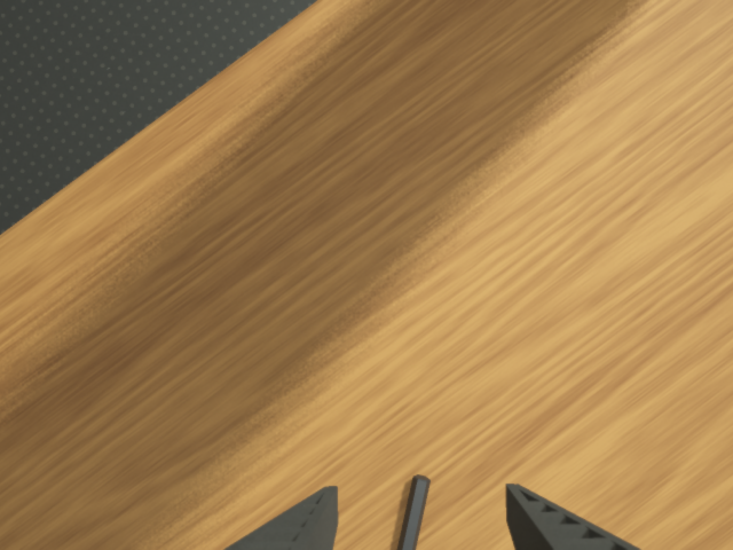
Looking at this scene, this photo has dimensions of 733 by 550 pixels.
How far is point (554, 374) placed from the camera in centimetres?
16.8

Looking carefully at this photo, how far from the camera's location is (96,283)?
177 millimetres

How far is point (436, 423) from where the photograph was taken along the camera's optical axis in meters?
0.170

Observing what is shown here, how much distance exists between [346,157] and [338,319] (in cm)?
4.9

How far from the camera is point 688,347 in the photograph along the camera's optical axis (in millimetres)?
166

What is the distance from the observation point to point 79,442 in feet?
0.577

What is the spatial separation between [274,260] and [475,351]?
67mm

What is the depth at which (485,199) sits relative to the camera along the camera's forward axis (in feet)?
0.560

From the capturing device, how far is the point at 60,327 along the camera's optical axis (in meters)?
0.177

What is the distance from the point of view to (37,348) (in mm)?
177

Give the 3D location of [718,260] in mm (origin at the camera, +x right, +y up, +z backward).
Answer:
(106, 4, -166)

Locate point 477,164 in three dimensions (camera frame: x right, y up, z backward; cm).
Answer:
(3.4, 3.4, -17.1)

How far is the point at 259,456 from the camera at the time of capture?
173mm

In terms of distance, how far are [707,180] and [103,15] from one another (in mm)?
904

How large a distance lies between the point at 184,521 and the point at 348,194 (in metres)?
0.110

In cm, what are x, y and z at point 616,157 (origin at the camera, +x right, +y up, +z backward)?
(7.6, 3.6, -16.9)

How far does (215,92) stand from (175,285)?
6.0 cm
